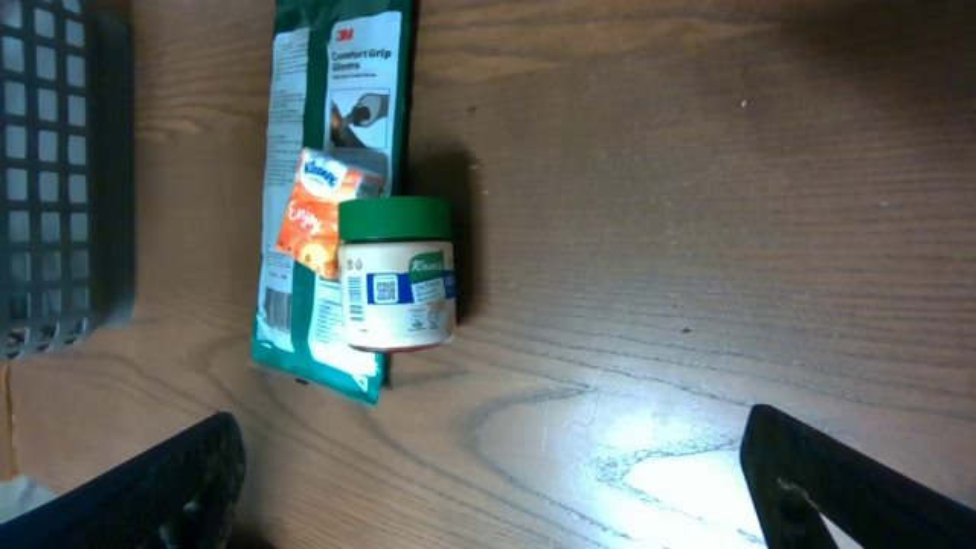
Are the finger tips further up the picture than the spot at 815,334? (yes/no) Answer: no
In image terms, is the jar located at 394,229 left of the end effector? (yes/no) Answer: yes
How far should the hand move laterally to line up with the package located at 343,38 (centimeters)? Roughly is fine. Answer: left: 10 centimeters
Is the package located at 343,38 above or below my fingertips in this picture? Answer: above
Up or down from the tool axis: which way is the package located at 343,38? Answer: up
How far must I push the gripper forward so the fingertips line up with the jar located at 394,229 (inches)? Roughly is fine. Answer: 7 inches
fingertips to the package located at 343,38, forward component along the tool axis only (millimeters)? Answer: 297 millimeters
